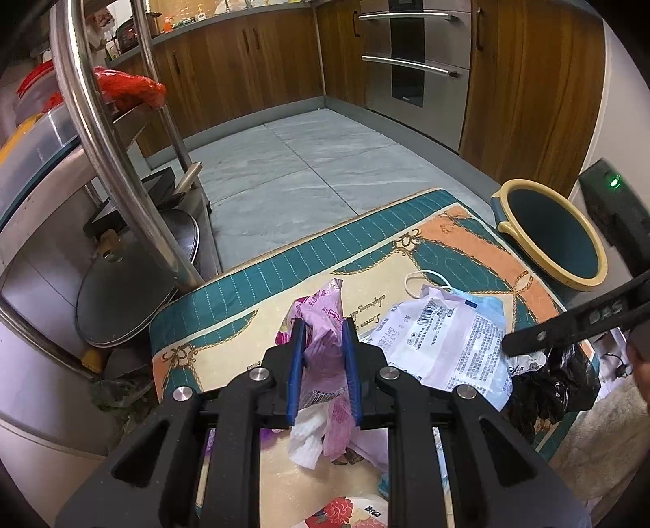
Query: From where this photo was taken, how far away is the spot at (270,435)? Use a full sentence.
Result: The distance from the camera to the spot at (270,435) is 187mm.
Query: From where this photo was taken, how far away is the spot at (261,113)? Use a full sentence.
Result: The distance from the camera to the spot at (261,113) is 1295mm.
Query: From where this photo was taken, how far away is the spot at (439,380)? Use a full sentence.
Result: The distance from the camera to the spot at (439,380) is 161mm.
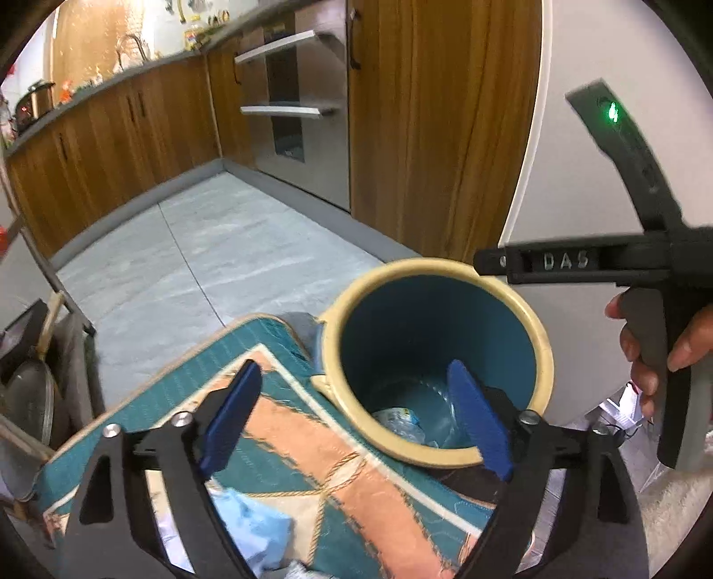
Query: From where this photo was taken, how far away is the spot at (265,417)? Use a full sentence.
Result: The distance from the camera to the spot at (265,417) is 240mm.
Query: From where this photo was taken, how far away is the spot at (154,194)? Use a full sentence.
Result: The distance from the camera to the spot at (154,194) is 1117mm.
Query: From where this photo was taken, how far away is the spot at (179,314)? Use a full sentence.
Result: The distance from the camera to the spot at (179,314) is 637mm.
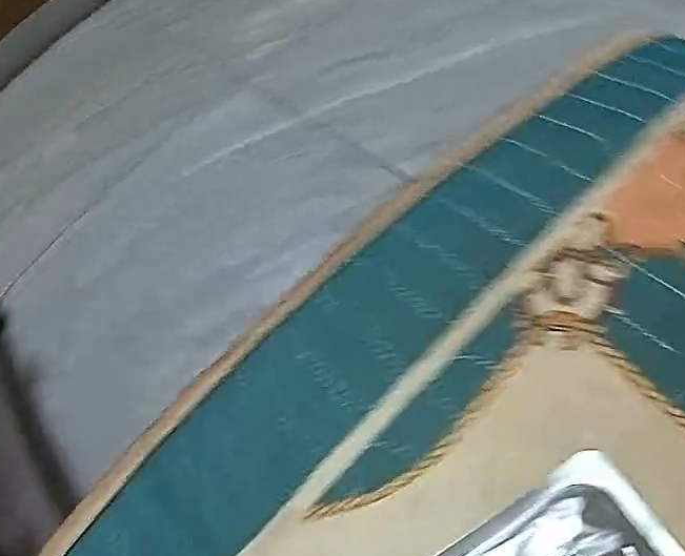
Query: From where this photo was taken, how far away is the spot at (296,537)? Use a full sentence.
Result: The distance from the camera to the spot at (296,537) is 184mm.
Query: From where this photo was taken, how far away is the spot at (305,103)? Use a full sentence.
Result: The distance from the camera to the spot at (305,103) is 739mm.
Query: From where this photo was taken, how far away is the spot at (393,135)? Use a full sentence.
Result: The distance from the camera to the spot at (393,135) is 650mm.
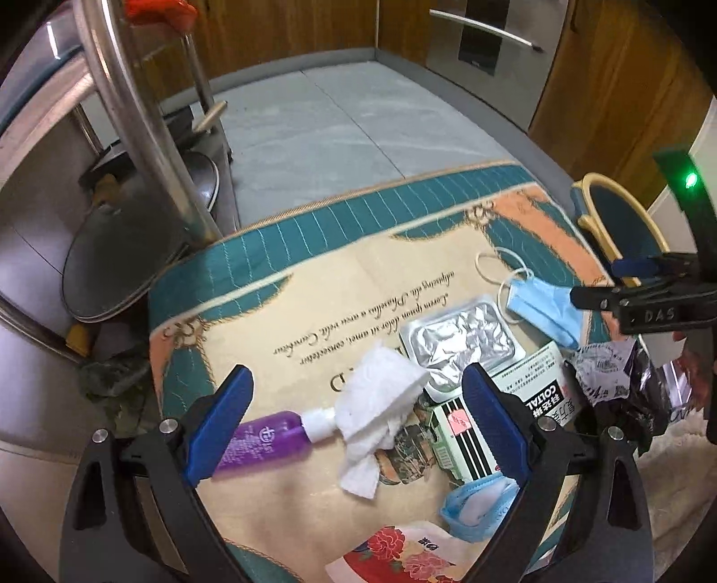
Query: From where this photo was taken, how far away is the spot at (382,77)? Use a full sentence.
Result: The distance from the camera to the spot at (382,77) is 1013mm.
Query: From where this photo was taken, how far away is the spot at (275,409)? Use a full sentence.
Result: The distance from the camera to the spot at (275,409) is 189mm.
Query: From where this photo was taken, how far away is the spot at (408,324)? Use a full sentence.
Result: The distance from the camera to the spot at (408,324) is 218mm.
